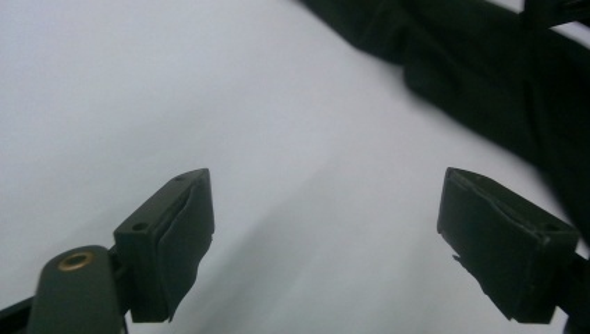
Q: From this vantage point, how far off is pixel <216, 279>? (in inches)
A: about 5.1 in
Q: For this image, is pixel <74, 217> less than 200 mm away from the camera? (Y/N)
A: Y
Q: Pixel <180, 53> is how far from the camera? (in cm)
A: about 20.4 cm
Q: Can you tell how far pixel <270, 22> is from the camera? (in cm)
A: about 24.8 cm
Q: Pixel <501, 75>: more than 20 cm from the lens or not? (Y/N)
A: Y
